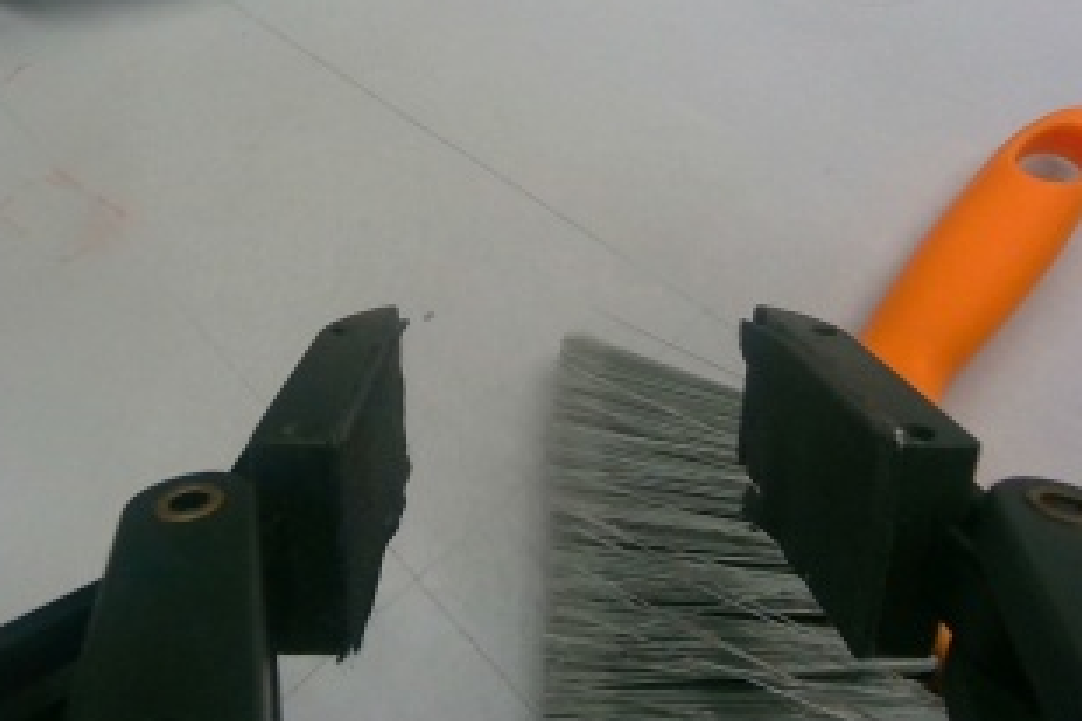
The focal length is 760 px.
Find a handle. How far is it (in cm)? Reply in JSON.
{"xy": [996, 243], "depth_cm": 17.3}
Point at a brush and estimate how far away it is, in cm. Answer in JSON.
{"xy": [695, 649], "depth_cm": 13.9}
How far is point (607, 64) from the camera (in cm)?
24.9
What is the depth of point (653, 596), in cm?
14.6
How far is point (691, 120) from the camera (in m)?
0.23
